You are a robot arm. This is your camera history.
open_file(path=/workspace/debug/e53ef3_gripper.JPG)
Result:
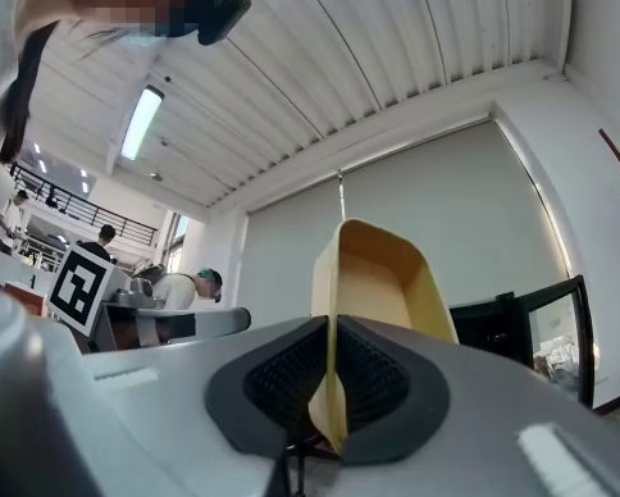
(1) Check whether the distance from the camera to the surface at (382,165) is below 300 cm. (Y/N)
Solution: Y
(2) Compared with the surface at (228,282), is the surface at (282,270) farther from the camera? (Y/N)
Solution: N
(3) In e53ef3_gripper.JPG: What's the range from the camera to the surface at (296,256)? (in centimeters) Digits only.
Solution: 226
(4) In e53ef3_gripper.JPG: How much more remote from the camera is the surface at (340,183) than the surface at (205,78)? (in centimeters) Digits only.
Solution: 81
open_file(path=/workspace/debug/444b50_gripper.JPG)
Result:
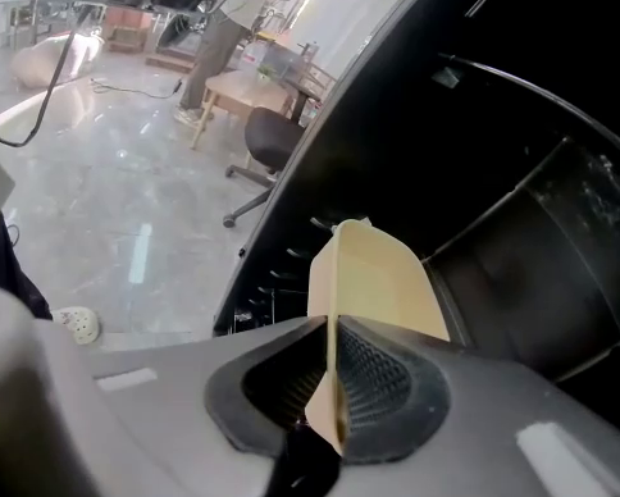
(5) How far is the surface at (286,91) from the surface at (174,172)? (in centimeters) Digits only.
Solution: 114
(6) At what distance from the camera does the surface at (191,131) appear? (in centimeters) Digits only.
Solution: 119
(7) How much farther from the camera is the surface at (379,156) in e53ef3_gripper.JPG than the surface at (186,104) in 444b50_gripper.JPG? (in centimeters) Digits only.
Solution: 72
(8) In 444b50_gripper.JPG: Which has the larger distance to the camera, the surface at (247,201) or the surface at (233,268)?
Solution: surface at (247,201)
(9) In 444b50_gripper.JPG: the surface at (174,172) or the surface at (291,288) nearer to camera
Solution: surface at (291,288)
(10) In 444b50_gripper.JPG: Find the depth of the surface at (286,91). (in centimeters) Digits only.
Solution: 135
